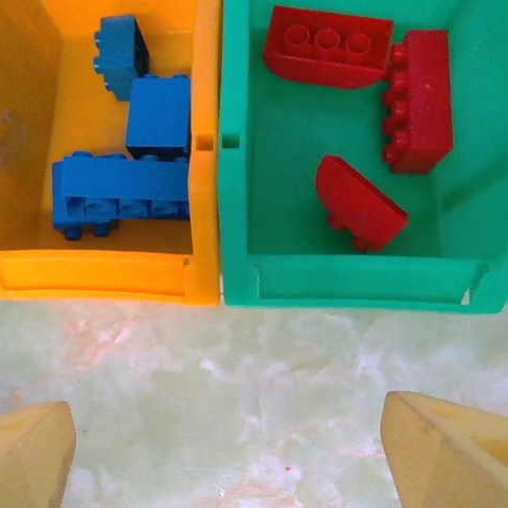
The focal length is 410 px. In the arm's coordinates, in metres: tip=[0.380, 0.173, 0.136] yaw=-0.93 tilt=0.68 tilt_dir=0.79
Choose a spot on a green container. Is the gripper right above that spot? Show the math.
Green container: pixel (481, 211)
Going straight down, the gripper lands at: (254, 381)
Gap right in the image ≈ 0.102 m
Gap up in the image ≈ 0.071 m
Image right, in the arm's axes = (cos(yaw), sin(yaw)) = (cos(-0.93), sin(-0.93)) = (0.598, -0.802)
Image up, in the arm's axes = (-sin(yaw), cos(yaw)) = (0.802, 0.598)
Move = gap right × image right + gap up × image up = 0.102 × (0.598, -0.802) + 0.071 × (0.802, 0.598) = (0.118, -0.039) m
Target = tip + move = (0.380, 0.173) + (0.118, -0.039) = (0.498, 0.134) m
Distance to move = √(0.118² + (-0.039)²) = 0.124 m
Lined up (within 0.02 m)? 0.124 ≥ 0.02, so no
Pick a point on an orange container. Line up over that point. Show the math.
Orange container: pixel (19, 100)
Going straight down, the gripper lands at: (254, 381)
Gap right in the image ≈ -0.114 m
Gap up in the image ≈ 0.145 m
Image right, in the arm's axes = (cos(yaw), sin(yaw)) = (cos(-0.93), sin(-0.93)) = (0.598, -0.802)
Image up, in the arm's axes = (-sin(yaw), cos(yaw)) = (0.802, 0.598)
Move = gap right × image right + gap up × image up = -0.114 × (0.598, -0.802) + 0.145 × (0.802, 0.598) = (0.048, 0.178) m
Target = tip + move = (0.380, 0.173) + (0.048, 0.178) = (0.428, 0.351) m
Distance to move = √(0.048² + 0.178²) = 0.184 m
Lined up before the move (within 0.02 m)? 0.184 ≥ 0.02, so no
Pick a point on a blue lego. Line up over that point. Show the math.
Blue lego: pixel (123, 60)
Going straight down, the gripper lands at: (254, 381)
Gap right in the image ≈ -0.060 m
Gap up in the image ≈ 0.164 m
Image right, in the arm's axes = (cos(yaw), sin(yaw)) = (cos(-0.93), sin(-0.93)) = (0.598, -0.802)
Image up, in the arm's axes = (-sin(yaw), cos(yaw)) = (0.802, 0.598)
Move = gap right × image right + gap up × image up = -0.060 × (0.598, -0.802) + 0.164 × (0.802, 0.598) = (0.096, 0.146) m
Target = tip + move = (0.380, 0.173) + (0.096, 0.146) = (0.476, 0.319) m
Distance to move = √(0.096² + 0.146²) = 0.175 m
Lined up before the move (within 0.02 m)? 0.175 ≥ 0.02, so no
